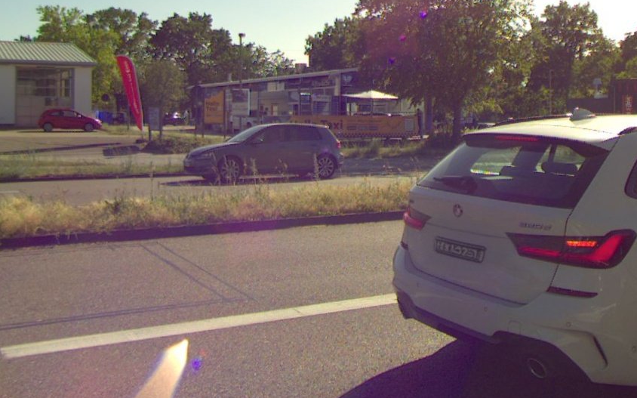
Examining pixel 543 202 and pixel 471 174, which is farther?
pixel 471 174

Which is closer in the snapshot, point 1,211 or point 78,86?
point 1,211

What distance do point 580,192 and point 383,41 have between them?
27.4m

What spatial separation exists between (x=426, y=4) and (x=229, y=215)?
2216cm

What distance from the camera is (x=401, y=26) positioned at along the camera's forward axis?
30081mm

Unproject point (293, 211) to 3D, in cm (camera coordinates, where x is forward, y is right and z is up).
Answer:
(959, -30, -15)

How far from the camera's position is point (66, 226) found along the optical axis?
8.41 metres

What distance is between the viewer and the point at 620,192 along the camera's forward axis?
347cm

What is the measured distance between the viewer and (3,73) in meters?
52.7

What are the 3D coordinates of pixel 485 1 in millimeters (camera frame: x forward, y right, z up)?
(31642, 7370, 8317)

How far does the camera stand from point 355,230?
900 centimetres

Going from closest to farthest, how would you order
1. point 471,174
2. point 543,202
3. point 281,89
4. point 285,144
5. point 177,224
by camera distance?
point 543,202, point 471,174, point 177,224, point 285,144, point 281,89

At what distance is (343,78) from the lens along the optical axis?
150 ft

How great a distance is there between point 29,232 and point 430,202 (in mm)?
5558

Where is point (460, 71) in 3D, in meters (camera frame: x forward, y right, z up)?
(30.80, 6.05, 5.14)

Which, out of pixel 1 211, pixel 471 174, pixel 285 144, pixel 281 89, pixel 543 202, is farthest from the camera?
pixel 281 89

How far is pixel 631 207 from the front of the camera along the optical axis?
3.43 m

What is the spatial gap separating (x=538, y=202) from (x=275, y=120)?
31.1 meters

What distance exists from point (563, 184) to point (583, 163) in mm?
144

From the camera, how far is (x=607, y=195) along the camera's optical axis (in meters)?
3.45

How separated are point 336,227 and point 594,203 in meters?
5.66

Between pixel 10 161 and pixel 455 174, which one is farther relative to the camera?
pixel 10 161

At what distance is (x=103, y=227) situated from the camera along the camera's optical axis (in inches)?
334
